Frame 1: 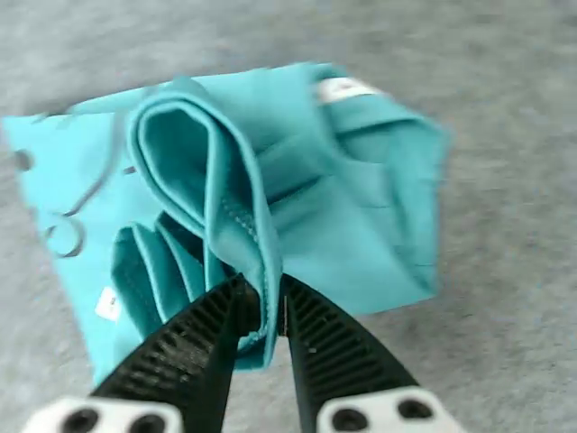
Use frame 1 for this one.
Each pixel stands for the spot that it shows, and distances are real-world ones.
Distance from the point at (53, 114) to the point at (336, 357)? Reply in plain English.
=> distance from the point at (336, 357) to the point at (53, 114) is roughly 170 mm
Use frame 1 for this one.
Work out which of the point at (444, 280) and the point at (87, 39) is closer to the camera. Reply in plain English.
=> Looking at the point at (444, 280) and the point at (87, 39), the camera sits closer to the point at (87, 39).
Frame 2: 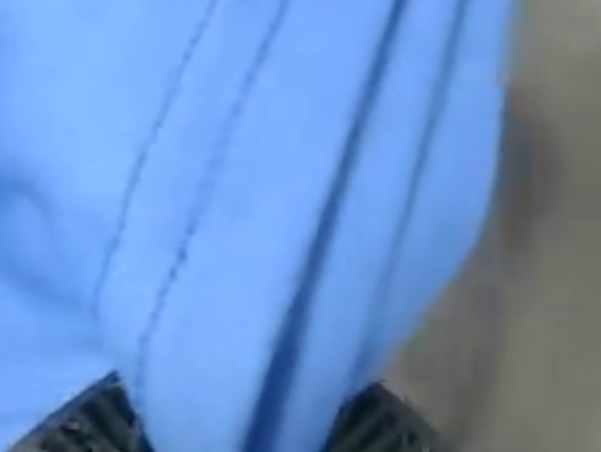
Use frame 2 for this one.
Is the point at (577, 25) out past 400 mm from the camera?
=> no
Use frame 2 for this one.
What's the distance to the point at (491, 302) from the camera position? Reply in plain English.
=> The z-distance from the camera to the point at (491, 302) is 264 mm.
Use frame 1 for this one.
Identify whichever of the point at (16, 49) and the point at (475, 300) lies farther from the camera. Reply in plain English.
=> Of the point at (16, 49) and the point at (475, 300), the one farther from the camera is the point at (475, 300).
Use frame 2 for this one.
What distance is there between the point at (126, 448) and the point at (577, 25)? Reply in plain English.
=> Going straight from the point at (126, 448) to the point at (577, 25) covers 193 mm.
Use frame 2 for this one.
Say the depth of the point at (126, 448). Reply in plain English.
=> Seen from the camera, the point at (126, 448) lies at a depth of 106 mm.
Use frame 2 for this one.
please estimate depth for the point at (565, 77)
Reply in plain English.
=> The estimated depth of the point at (565, 77) from the camera is 255 mm.
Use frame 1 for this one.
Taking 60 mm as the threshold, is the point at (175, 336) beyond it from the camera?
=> yes
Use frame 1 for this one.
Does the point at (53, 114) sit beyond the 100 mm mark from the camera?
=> yes
